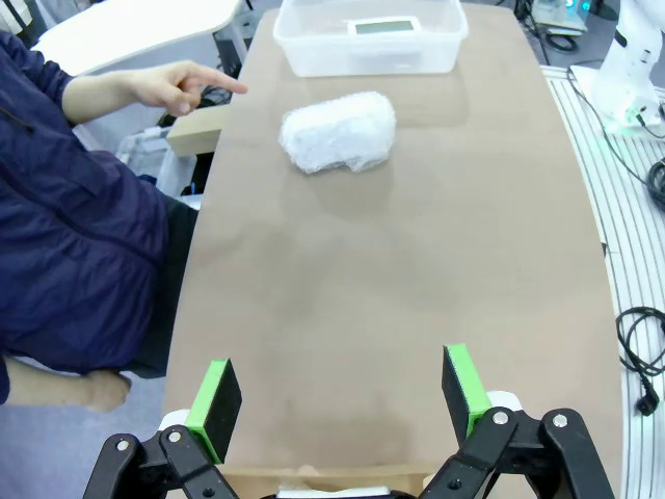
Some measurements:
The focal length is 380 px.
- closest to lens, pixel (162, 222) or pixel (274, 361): Pixel (274, 361).
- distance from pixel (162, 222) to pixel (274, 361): 14.8 inches.
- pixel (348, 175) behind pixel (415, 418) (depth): 5.7 inches.
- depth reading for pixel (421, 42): 20.8 inches.
